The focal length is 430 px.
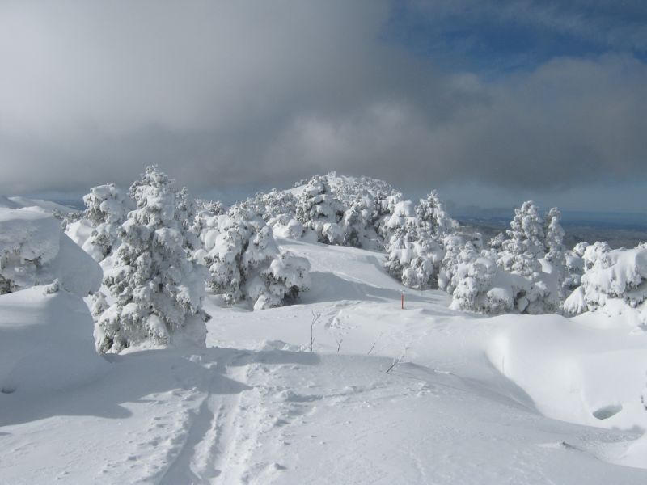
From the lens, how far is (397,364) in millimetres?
9844

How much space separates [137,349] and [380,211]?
45.3 m

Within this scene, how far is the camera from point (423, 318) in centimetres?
1972

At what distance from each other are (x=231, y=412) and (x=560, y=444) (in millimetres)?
4726

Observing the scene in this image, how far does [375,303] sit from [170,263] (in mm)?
13196

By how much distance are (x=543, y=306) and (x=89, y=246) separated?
3108 cm

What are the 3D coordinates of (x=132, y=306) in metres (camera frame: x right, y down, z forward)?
(-5.84, 1.96, 13.10)

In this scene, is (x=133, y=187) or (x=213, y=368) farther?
(x=133, y=187)

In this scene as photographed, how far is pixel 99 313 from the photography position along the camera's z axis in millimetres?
15055

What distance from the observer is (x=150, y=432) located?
5.87 m

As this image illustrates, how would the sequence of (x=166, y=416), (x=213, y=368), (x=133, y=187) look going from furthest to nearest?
(x=133, y=187) > (x=213, y=368) > (x=166, y=416)

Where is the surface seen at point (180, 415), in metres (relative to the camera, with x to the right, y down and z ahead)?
(-2.17, 2.64, 6.52)

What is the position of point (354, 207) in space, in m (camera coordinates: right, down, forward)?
(3.64, -4.11, 50.16)

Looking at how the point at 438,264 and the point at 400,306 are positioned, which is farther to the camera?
the point at 438,264

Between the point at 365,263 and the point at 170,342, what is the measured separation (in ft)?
78.0

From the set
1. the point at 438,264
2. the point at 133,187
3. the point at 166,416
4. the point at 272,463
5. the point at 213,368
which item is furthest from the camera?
the point at 133,187

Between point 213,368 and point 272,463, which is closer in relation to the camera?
point 272,463

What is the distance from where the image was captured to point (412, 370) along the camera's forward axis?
988 cm

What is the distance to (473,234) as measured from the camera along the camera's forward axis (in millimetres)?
40719

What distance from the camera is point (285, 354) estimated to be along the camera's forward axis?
9688 millimetres

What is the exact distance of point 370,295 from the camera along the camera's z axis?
1121 inches

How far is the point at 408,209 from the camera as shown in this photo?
44.8 m

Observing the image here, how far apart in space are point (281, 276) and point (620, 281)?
56.1 ft
